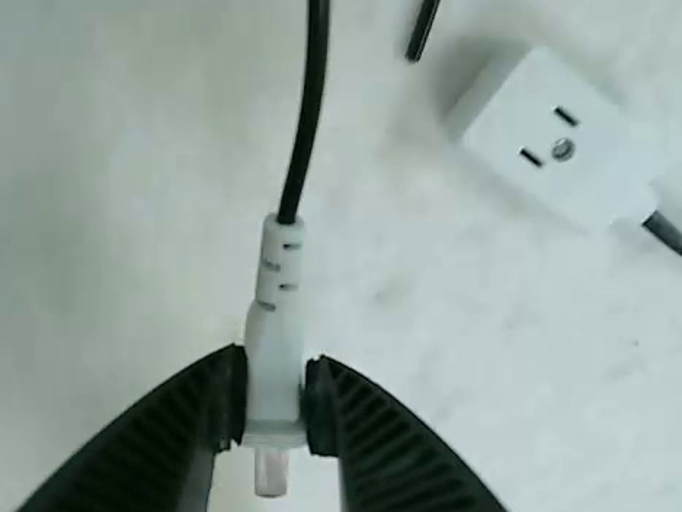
Operator: Distance of the white outlet socket @ 562,138 from camera < 400 mm? (yes/no)
Robot: Yes.
Operator: What's the camera's distance to the small white two-prong plug @ 274,364 in mm? Digits only.
Robot: 126
Operator: How far apart, point to point, are pixel 466,25 and the small white two-prong plug @ 274,364 in mm? Digits only.
Robot: 105
Operator: How far is pixel 275,12 from where the picture was taken in mm? Digits only.
Robot: 171
Operator: Measure how far the white outlet socket @ 562,138 and pixel 566,208 are from each other. Give it in mm. Digits only.
Robot: 18
Operator: the camera and pixel 333,53 less than 120 mm apart? (yes/no)
Robot: No.
Operator: Taking depth into account, what's the distance between pixel 96,186 and pixel 322,255 in mm? Digits only.
Robot: 66
Operator: From where this photo was taken, how far away is pixel 466,25 in mm? Digits only.
Robot: 175
